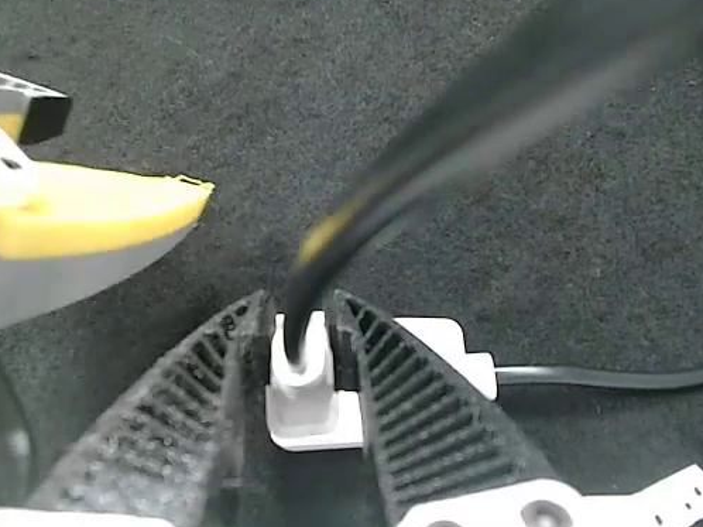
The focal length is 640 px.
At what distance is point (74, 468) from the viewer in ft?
0.282

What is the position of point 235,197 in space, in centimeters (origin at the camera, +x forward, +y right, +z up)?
(19.5, -3.6, 2.0)

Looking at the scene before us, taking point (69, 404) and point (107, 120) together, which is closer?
point (69, 404)

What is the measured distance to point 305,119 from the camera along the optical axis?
203 millimetres

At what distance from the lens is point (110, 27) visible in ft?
0.720

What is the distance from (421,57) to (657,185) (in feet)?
0.272

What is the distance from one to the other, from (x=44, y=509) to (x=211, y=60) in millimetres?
166

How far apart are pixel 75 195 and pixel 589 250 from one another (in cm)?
13.6

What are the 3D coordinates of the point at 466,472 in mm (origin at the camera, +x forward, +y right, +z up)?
(87, 15, -27)

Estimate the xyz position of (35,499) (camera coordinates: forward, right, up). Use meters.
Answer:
(0.081, -0.039, -0.029)

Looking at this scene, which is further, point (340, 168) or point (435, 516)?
point (340, 168)

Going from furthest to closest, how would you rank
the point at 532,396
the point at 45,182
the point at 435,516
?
the point at 532,396 → the point at 45,182 → the point at 435,516

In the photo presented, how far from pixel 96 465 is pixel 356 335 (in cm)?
4.9

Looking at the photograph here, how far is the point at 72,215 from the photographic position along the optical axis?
11.3cm

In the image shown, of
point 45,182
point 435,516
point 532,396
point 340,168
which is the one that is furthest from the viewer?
point 340,168

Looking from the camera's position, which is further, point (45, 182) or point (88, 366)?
point (88, 366)

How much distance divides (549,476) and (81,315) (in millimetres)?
144

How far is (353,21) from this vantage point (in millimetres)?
215

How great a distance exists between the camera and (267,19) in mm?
217

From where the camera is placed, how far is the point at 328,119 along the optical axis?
0.202 m

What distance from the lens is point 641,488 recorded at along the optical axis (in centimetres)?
16.2

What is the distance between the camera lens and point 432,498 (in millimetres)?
83

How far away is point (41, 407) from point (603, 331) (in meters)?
0.153
